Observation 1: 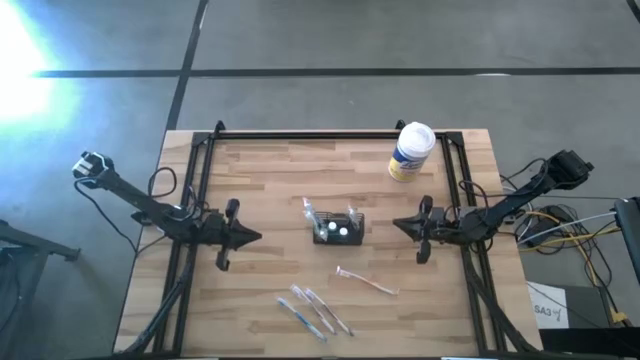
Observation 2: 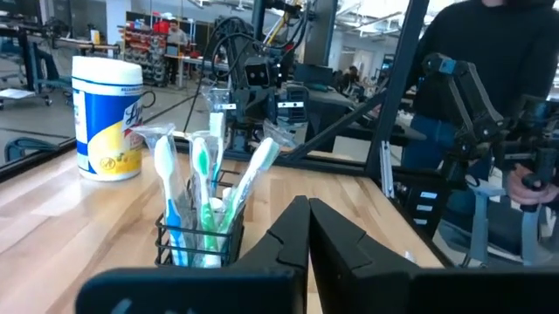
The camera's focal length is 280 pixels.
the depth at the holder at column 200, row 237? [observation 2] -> 10.9 inches.
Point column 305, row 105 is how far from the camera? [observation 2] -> 20.4 inches.
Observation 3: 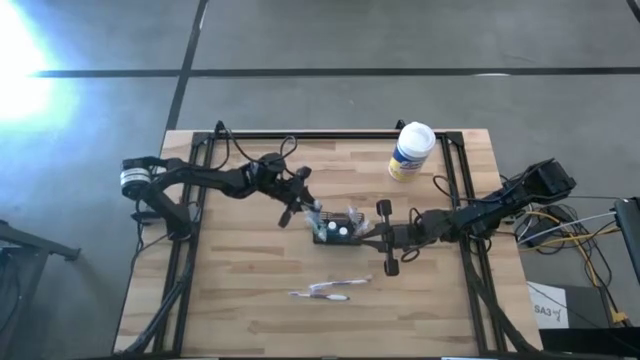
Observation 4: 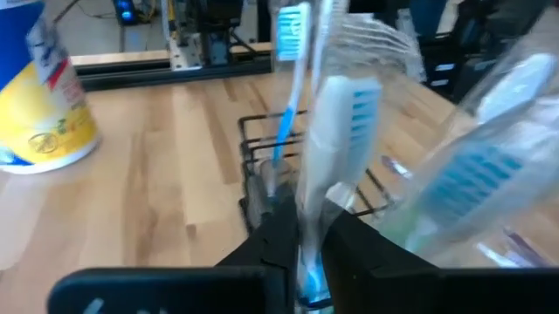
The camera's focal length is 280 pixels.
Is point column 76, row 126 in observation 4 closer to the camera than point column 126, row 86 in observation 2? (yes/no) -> Yes.
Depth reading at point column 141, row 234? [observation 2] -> 16.0 inches.
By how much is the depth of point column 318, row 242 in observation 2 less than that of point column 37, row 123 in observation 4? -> 7.5 inches.
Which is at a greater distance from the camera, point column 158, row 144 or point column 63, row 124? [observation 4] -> Point column 158, row 144.
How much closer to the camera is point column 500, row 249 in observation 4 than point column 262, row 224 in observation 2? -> 9.4 inches.
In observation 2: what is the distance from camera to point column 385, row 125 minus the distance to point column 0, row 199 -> 11.1 inches.
